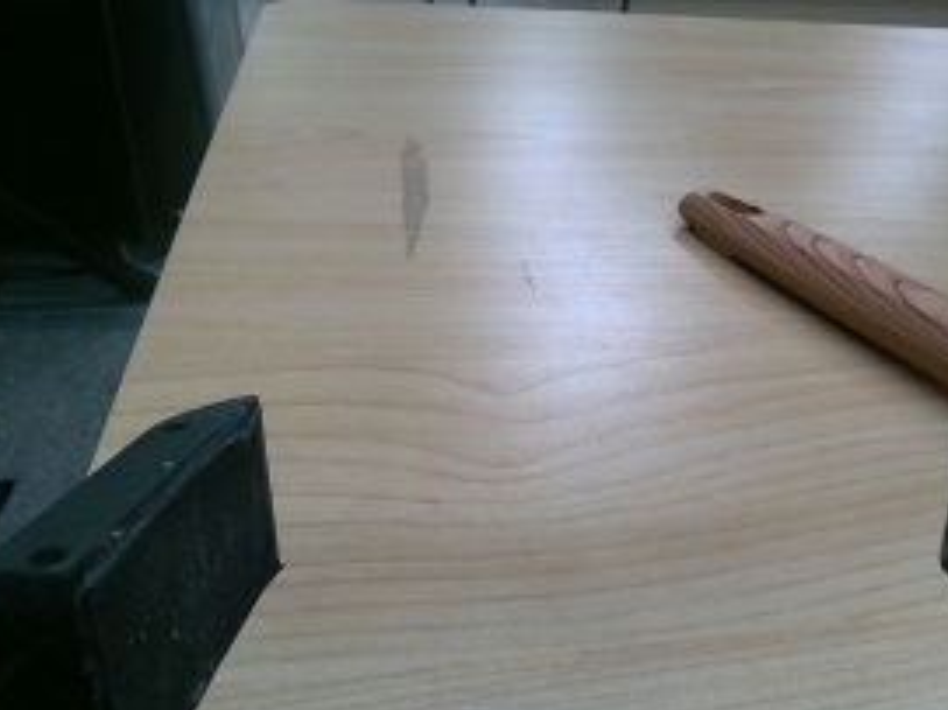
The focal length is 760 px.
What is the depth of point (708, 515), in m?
0.164
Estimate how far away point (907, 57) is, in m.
0.435
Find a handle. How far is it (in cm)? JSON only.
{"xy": [911, 320], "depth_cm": 20.0}
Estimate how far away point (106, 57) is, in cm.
113.7
